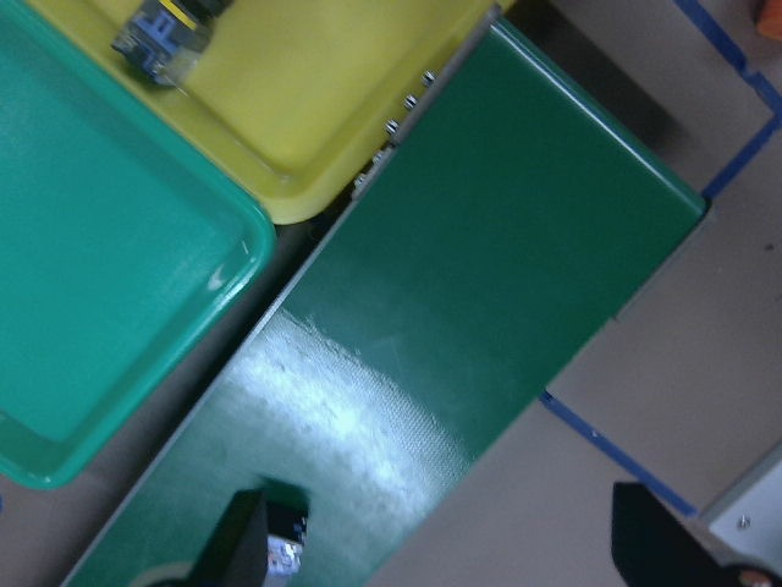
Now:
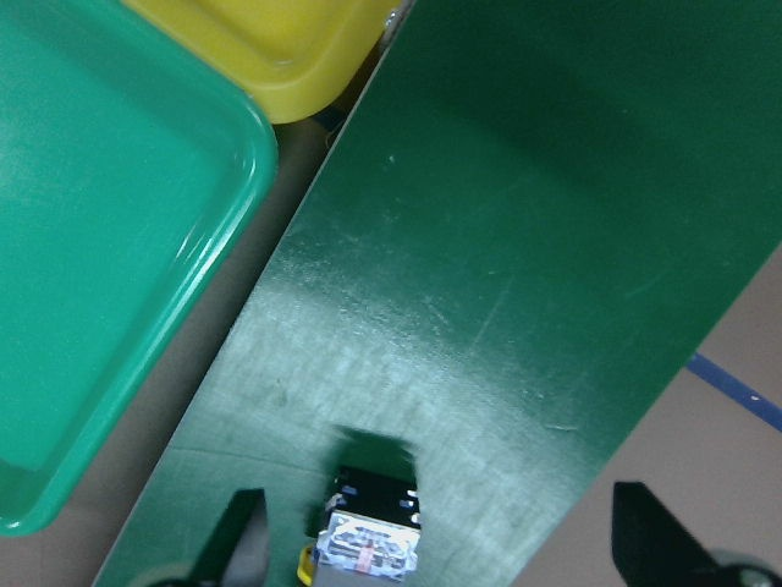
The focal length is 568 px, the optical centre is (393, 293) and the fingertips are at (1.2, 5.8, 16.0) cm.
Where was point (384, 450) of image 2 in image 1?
[291, 488]
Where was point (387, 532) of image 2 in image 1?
[282, 545]
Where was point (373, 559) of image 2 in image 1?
[272, 563]
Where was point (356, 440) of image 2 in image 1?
[269, 484]
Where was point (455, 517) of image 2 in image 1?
[332, 538]
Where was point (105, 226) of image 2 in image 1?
[143, 273]
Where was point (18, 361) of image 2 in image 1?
[60, 359]
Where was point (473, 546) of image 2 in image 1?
[342, 557]
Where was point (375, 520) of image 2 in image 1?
[276, 536]
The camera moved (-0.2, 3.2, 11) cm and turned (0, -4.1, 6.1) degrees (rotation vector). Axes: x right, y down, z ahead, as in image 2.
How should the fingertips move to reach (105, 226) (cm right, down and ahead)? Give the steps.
Same point in image 1: (143, 273)
Lens distortion: small
Corrected for the turn = (143, 273) rotated by (0, 4.1, -6.1) degrees = (189, 297)
Parallax in x = 189 - 105 = 84 px
Pixels from centre = 189 - 393 = -204 px
Depth = (focal length * move right - pixels from centre * move ahead) / parallax = (568 * (-0.2) - (-204) * 11) / 84 = (-113.6 - (-2244)) / 84 = 2130.4 / 84 = 25.4 cm
Right of the camera = (x - centre x) * depth / focal length = (105 - 393) * 25.4 / 568 = -12.9 cm
Down from the camera = (y - centre y) * depth / focal length = (226 - 293) * 25.4 / 568 = -3.0 cm
From the fingertips = (right, down, depth) - fingertips = (-12.9, -3.0, 25.4) - (1.2, 5.8, 16.0) = (-14.1, -8.8, 9.4) cm
Between the fingers? no
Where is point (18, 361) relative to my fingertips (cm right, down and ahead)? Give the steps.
Same point in image 1: (60, 359)
Lens distortion: small
Corrected for the turn = (60, 359) rotated by (0, 4.1, -6.1) degrees = (121, 388)
Parallax in x = 121 - 18 = 103 px
Pixels from centre = 121 - 393 = -272 px
Depth = (focal length * move right - pixels from centre * move ahead) / parallax = (568 * (-0.2) - (-272) * 11) / 103 = (-113.6 - (-2992)) / 103 = 2878.4 / 103 = 27.9 cm
Right of the camera = (x - centre x) * depth / focal length = (18 - 393) * 27.9 / 568 = -18.4 cm
Down from the camera = (y - centre y) * depth / focal length = (361 - 293) * 27.9 / 568 = 3.3 cm
From the fingertips = (right, down, depth) - fingertips = (-18.4, 3.3, 27.9) - (1.2, 5.8, 16.0) = (-19.6, -2.5, 11.9) cm
Between the fingers? no
